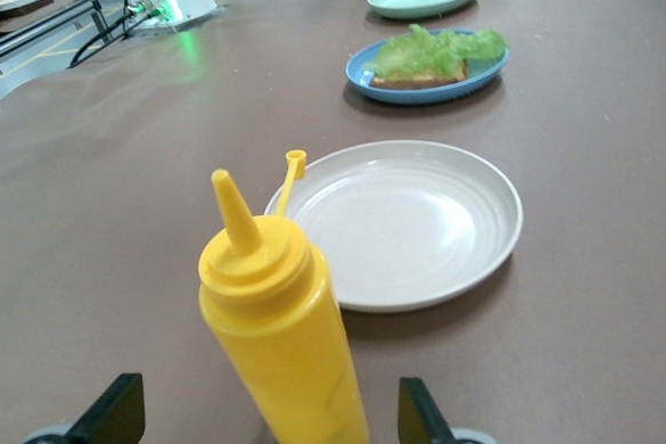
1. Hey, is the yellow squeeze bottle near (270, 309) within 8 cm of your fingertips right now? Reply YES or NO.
YES.
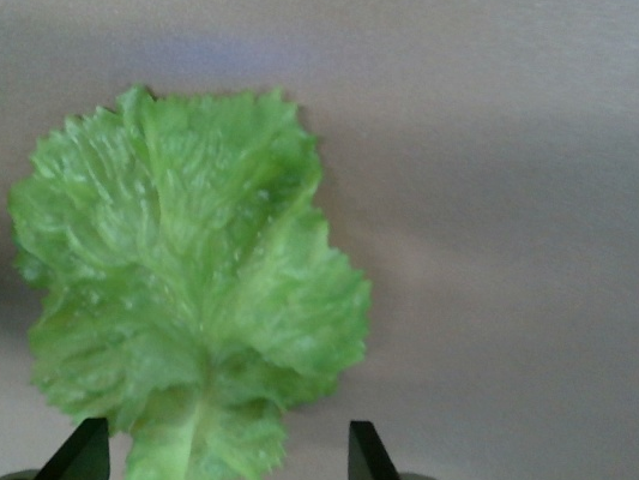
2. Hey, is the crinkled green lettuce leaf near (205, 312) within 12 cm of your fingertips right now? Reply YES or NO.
YES.
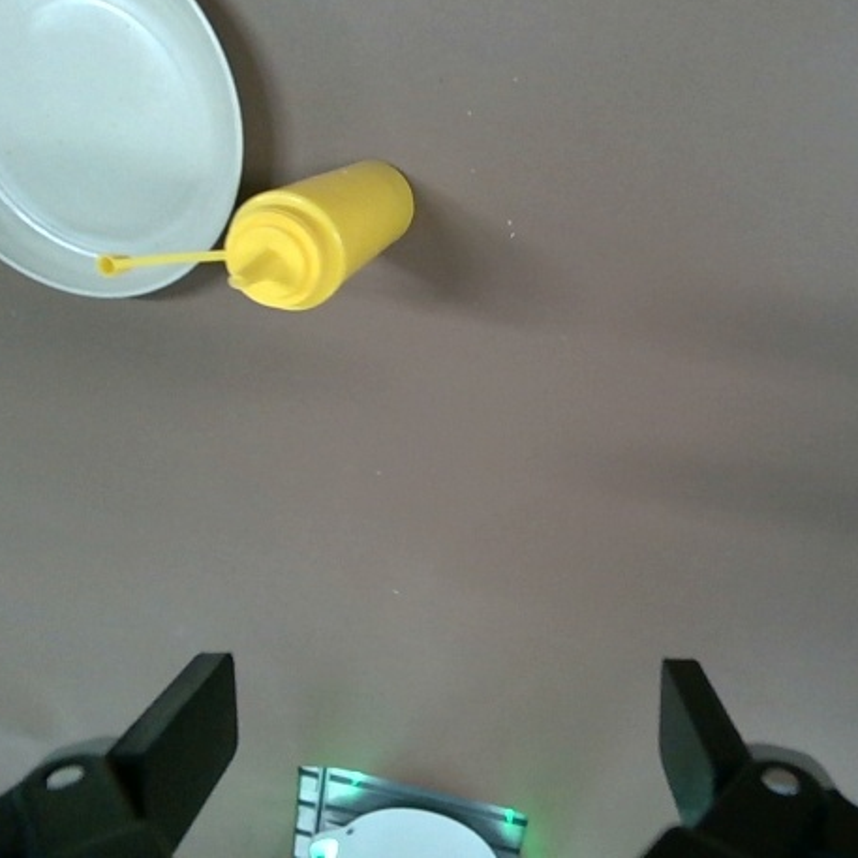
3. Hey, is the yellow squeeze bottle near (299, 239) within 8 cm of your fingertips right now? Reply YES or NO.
NO.
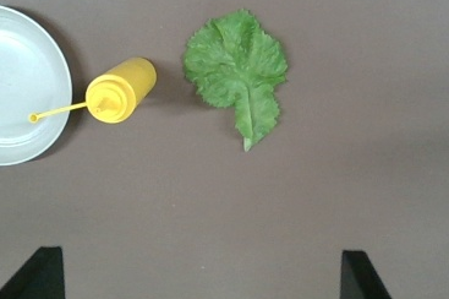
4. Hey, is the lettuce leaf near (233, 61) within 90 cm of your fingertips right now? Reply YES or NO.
YES.
